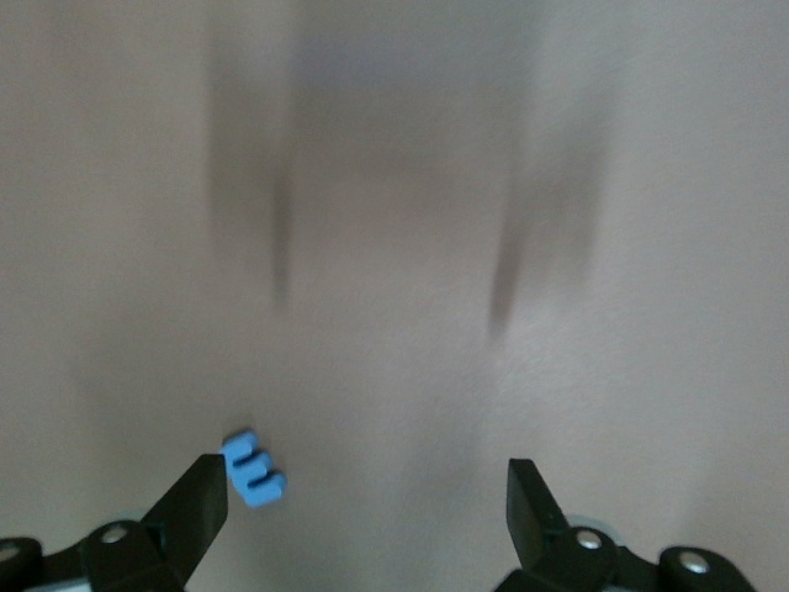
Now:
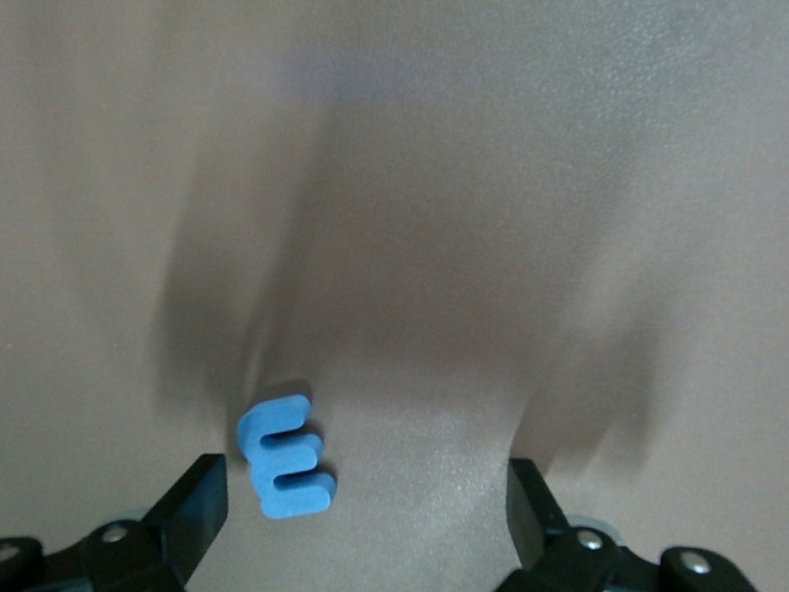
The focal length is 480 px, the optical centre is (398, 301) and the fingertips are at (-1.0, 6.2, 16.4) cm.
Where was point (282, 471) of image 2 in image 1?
[249, 480]
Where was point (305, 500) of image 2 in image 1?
[266, 493]
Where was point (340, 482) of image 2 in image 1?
[289, 477]
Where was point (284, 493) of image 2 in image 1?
[253, 492]
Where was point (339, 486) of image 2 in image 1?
[288, 480]
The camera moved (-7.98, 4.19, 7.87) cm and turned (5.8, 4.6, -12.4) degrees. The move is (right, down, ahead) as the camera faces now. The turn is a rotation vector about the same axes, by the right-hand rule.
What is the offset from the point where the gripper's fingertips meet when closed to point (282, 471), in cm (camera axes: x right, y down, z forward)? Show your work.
Match in image 1: (249, 480)
Lens distortion: small
Without the rotation = (249, 480) rotated by (-5.8, -4.6, 12.4) degrees = (155, 500)
Disparity in x = 155 - 282 = -127 px
Pixels from centre = 155 - 398 = -243 px
Depth = (focal length × move right - pixels from centre × move ahead) / disparity = (480 × (-7.98) - (-243) × 7.87) / (-127) = (-3830.4 - (-1912.41)) / (-127) = -1917.99 / (-127) = 15.1 cm
Right of the camera = (x - centre x) × depth / focal length = (282 - 398) × 15.1 / 480 = -3.6 cm
Down from the camera = (y - centre y) × depth / focal length = (471 - 301) × 15.1 / 480 = 5.3 cm
From the fingertips = (right, down, depth) - fingertips = (-3.6, 5.3, 15.1) - (-1.0, 6.2, 16.4) = (-2.6, -0.9, -1.3) cm
Between the fingers? maybe
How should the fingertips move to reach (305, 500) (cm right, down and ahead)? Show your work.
Match in image 1: (266, 493)
Lens distortion: small
Without the rotation = (266, 493) rotated by (-5.8, -4.6, 12.4) degrees = (170, 518)
Disparity in x = 170 - 305 = -135 px
Pixels from centre = 170 - 398 = -228 px
Depth = (focal length × move right - pixels from centre × move ahead) / disparity = (480 × (-7.98) - (-228) × 7.87) / (-135) = (-3830.4 - (-1794.36)) / (-135) = -2036.04 / (-135) = 15.1 cm
Right of the camera = (x - centre x) × depth / focal length = (305 - 398) × 15.1 / 480 = -2.9 cm
Down from the camera = (y - centre y) × depth / focal length = (500 - 301) × 15.1 / 480 = 6.3 cm
From the fingertips = (right, down, depth) - fingertips = (-2.9, 6.3, 15.1) - (-1.0, 6.2, 16.4) = (-1.9, 0.1, -1.3) cm
Between the fingers? yes
